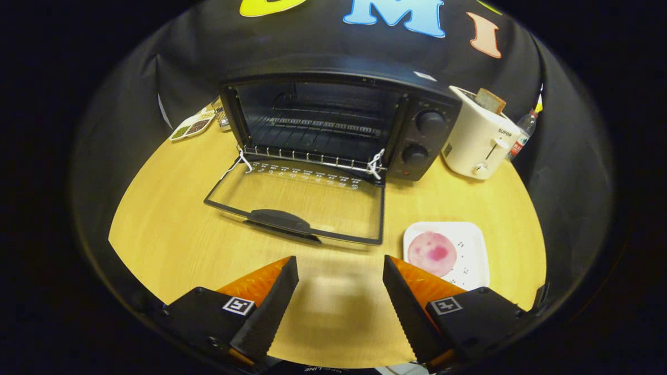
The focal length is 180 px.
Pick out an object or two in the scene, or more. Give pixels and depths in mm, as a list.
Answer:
- white plate (474,244): 205 mm

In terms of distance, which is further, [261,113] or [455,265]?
[261,113]

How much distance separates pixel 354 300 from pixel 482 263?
200mm

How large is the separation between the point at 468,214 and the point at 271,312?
323 mm

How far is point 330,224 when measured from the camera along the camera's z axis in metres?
0.236

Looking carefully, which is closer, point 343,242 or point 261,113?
point 343,242

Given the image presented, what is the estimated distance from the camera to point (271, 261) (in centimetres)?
20.0

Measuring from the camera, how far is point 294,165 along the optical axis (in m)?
0.315

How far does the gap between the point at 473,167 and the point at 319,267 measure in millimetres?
347

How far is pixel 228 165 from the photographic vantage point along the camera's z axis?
31.9 cm

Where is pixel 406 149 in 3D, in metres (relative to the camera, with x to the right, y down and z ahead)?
(0.100, -0.059, 0.229)

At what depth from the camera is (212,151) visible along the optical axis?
1.165 ft

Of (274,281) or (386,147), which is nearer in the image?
(274,281)

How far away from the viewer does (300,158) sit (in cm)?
29.0

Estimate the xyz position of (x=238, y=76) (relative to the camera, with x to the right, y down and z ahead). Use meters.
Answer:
(-0.131, -0.167, 0.169)

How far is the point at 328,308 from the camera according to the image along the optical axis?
0.159 metres

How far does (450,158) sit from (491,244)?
22.2 cm

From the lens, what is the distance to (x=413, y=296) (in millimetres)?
77
